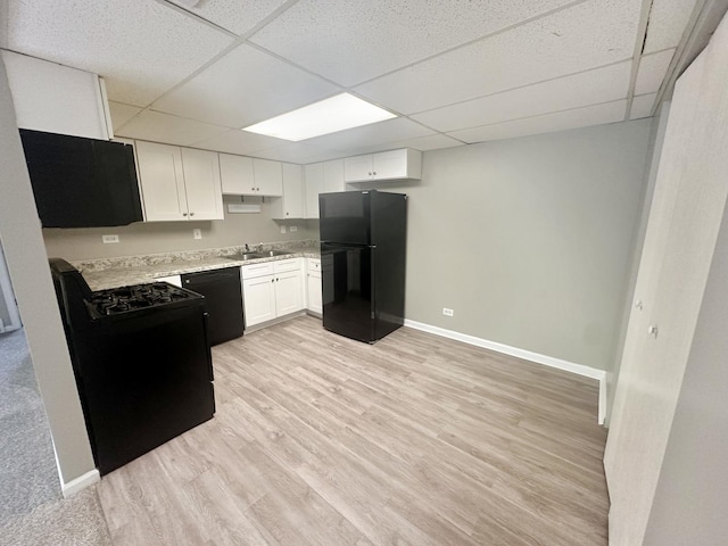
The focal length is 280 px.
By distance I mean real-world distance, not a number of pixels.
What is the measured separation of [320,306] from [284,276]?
652 millimetres

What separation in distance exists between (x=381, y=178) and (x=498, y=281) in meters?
1.79

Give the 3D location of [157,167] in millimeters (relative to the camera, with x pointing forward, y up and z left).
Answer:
(2949, 1103, 2165)

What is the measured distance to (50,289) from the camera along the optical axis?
141 cm

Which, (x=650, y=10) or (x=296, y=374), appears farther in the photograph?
(x=296, y=374)

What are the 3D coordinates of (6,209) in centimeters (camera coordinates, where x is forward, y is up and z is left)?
(127, 29, 162)

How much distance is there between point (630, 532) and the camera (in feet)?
3.26

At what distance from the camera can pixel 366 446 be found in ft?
6.15

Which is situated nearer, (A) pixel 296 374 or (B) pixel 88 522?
(B) pixel 88 522

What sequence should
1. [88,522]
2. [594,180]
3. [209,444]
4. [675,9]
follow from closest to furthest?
[675,9]
[88,522]
[209,444]
[594,180]

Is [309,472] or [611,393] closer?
[309,472]

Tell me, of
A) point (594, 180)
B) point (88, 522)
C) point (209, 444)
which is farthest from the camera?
point (594, 180)

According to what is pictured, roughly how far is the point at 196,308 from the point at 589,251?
3277 mm

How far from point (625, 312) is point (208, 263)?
12.9 ft

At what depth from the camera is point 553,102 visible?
1862mm

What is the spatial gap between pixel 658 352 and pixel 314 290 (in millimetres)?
3545

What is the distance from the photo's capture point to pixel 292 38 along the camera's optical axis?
1185 mm

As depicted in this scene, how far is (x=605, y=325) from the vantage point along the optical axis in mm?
2512

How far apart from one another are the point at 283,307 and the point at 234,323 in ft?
2.32

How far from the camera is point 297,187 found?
14.2 feet

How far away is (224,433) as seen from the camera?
6.48 feet

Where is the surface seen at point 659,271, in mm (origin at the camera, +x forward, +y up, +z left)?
(1194, 7, -1253)

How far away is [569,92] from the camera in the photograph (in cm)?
170
